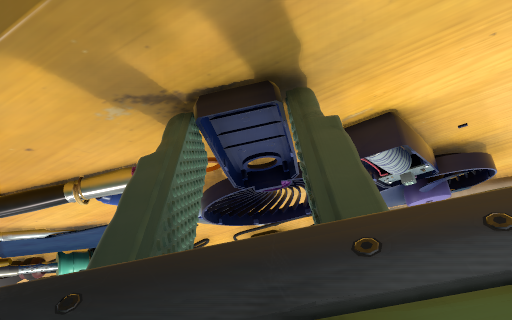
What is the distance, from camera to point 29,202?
0.778ft

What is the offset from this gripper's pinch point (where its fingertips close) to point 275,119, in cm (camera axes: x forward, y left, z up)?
(1.6, -1.4, 0.4)

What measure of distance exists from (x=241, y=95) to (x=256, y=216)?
0.200 m

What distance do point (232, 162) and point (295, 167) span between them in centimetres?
3.5

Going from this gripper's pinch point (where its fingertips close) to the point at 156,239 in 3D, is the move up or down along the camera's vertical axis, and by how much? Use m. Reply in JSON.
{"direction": "down", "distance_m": 0.034}

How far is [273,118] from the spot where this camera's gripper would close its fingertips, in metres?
0.020

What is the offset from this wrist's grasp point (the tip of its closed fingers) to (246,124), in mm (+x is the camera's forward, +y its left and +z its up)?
(16, 0, 2)

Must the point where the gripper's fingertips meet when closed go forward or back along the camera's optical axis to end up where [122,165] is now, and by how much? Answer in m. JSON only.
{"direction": "forward", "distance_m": 0.048}

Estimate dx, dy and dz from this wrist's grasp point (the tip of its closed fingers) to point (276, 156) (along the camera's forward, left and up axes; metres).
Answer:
(0.054, -0.016, -0.013)

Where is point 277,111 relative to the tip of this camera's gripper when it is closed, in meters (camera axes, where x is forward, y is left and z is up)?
(0.007, -0.014, 0.007)

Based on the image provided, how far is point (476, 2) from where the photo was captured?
14.6cm

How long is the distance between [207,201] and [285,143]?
0.254 feet

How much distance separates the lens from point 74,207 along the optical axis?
11.55 inches

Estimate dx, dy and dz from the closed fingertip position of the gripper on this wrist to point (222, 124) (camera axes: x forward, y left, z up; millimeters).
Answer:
(12, 11, 2)

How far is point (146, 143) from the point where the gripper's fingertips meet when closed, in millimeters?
56

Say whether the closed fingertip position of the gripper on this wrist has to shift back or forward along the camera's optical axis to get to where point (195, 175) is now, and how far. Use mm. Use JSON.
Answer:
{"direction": "back", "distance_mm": 27}

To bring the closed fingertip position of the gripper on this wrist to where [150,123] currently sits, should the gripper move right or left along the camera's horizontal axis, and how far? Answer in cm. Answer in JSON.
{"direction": "left", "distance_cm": 4.2}

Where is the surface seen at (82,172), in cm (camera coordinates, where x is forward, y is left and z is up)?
(23.3, 9.4, -0.7)

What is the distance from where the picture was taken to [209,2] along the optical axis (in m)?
0.122

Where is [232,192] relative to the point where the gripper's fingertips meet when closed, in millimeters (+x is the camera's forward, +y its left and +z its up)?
(77, 10, -34)
